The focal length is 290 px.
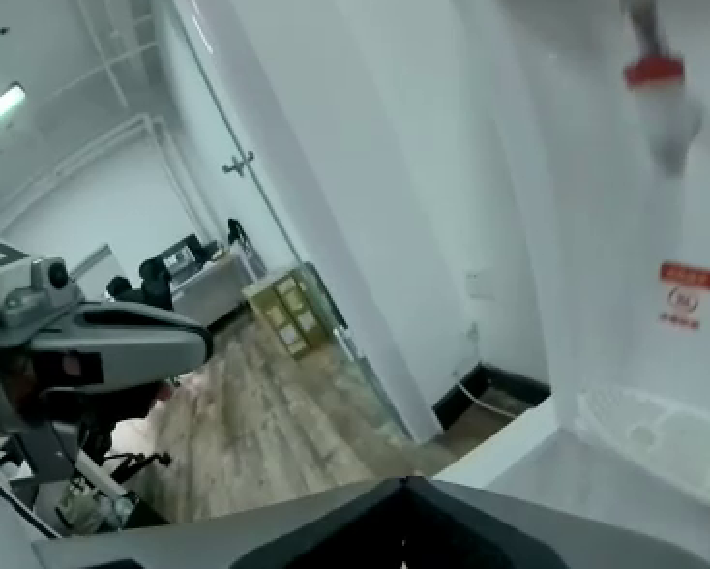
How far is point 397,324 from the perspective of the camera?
67.2 centimetres

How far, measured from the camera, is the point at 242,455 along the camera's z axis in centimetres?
110.6

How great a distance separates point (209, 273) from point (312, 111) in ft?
10.80

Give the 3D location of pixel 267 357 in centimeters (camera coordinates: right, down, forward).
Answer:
(-60.3, 47.9, 195.4)

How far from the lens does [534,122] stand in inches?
5.52

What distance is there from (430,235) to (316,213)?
0.27 m

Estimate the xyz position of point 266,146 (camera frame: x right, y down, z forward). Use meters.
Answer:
(-0.166, -0.255, 0.530)

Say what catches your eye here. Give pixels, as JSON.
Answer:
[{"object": "door", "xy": [529, 442]}]

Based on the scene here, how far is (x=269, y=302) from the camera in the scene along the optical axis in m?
1.64

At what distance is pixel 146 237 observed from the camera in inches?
134.73

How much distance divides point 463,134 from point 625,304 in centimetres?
44.0

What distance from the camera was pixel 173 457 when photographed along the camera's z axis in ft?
4.49

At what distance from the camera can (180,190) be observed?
3595 mm

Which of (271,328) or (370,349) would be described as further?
(271,328)

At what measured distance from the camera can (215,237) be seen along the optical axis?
376.1 cm

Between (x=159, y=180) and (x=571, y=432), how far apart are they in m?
4.50

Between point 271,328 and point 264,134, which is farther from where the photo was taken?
point 271,328

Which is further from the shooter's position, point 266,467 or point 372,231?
point 266,467
